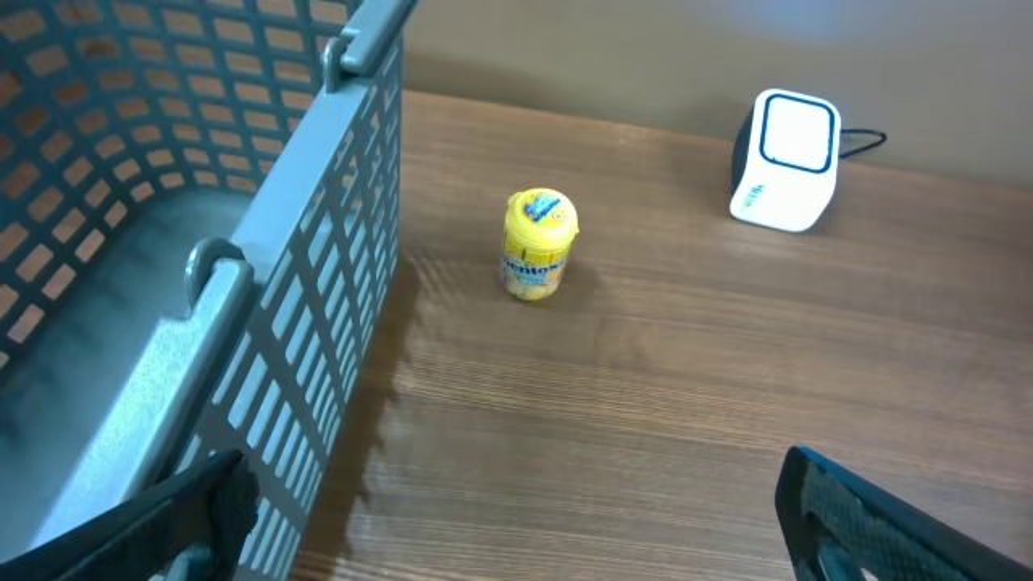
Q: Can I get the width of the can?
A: 2.0 inches
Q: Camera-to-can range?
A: 15.7 inches
